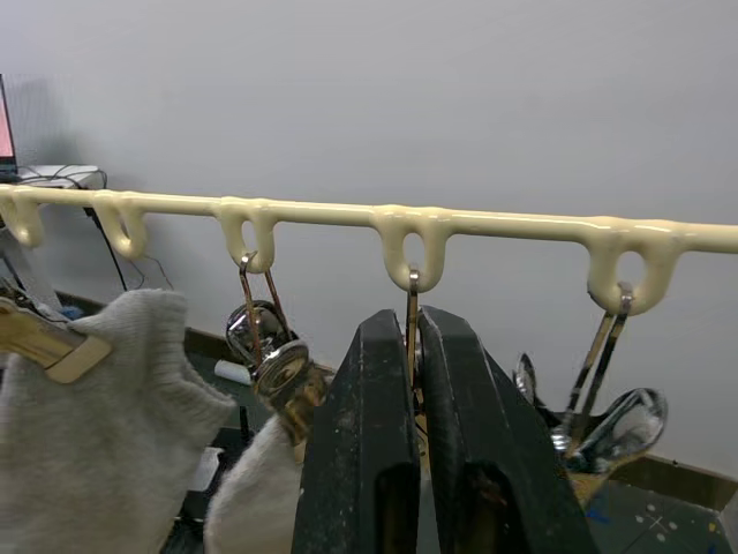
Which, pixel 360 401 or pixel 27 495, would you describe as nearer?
pixel 360 401

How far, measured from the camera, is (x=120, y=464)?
16.9 centimetres

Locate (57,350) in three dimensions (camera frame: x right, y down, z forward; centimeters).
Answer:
(-10.5, 2.5, 15.1)

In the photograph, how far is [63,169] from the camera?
3.364ft

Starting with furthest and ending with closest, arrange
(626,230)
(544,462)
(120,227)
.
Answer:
(120,227) → (626,230) → (544,462)

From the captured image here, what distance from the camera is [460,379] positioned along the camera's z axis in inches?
2.84

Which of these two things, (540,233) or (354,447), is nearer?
(354,447)

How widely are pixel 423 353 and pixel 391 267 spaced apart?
36mm

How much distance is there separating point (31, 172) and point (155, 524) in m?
1.143

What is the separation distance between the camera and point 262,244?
14.1cm

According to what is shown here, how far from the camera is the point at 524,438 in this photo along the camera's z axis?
0.209 ft

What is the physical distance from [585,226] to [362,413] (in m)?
0.069

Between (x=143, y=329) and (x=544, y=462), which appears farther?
(x=143, y=329)

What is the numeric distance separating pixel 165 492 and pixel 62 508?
0.035 meters

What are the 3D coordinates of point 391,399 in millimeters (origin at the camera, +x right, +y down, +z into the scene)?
(3, 19, 68)

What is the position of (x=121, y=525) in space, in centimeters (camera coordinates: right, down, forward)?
(-9.5, 9.6, 17.2)

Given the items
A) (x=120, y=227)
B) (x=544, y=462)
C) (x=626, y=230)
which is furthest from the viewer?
(x=120, y=227)

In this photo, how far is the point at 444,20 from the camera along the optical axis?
0.670m

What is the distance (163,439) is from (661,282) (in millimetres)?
180

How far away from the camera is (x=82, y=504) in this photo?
162 mm

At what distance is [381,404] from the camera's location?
0.219ft

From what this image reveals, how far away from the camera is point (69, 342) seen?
15.2 cm

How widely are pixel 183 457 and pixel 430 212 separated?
0.149 meters
